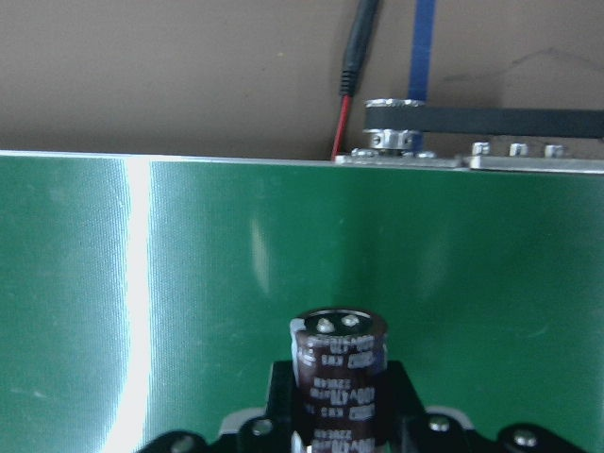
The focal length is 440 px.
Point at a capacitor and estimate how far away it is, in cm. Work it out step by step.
Position in the image: (338, 343)
Edge pixels: (295, 380), (382, 380)
Size in pixels = 382 - 295 = 87 px
Physical size ≈ 2.7 cm
Distance = focal length · physical size / size in pixels = 440 · 2.7 / 87 = 13.7 cm
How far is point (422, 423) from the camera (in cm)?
11.1
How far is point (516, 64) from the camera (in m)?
0.252
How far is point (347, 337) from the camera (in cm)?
12.7
